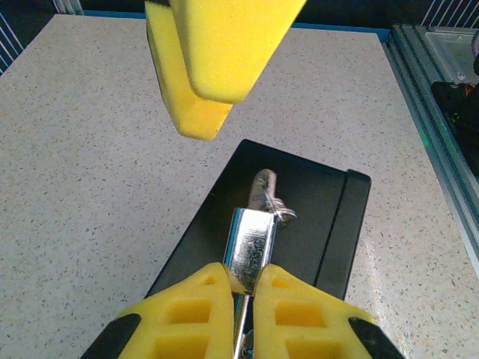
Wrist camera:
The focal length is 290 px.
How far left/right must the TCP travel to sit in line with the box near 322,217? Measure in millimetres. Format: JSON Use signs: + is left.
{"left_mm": -44}
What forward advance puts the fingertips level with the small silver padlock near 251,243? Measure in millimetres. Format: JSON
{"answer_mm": 6}
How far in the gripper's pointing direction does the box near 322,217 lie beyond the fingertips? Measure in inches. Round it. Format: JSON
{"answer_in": 3}
